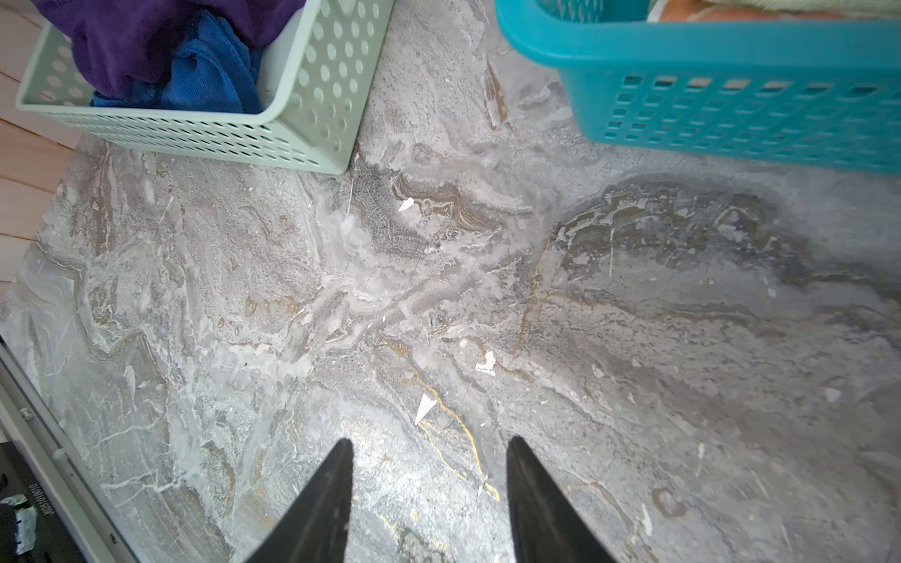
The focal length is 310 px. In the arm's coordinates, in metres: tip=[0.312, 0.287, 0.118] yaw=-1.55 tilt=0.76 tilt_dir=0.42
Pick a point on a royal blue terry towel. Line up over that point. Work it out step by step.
Royal blue terry towel: pixel (209, 73)
Where the gripper would land: (486, 403)
Error right in the image ≈ -0.213 m
Error up in the image ≈ 0.242 m
Image right, in the arm's axes = (cos(yaw), sin(yaw)) = (cos(-1.55), sin(-1.55)) = (0.021, -1.000)
Image up, in the arm's axes = (-sin(yaw), cos(yaw)) = (1.000, 0.021)
Move = error right · image right + error up · image up = -0.213 · (0.021, -1.000) + 0.242 · (1.000, 0.021) = (0.238, 0.218) m
Goal = tip + move = (0.312, 0.287) + (0.238, 0.218) = (0.550, 0.505) m
Distance to move = √(0.238² + 0.218²) = 0.323 m
Already lined up (within 0.02 m)? 0.323 ≥ 0.02, so no
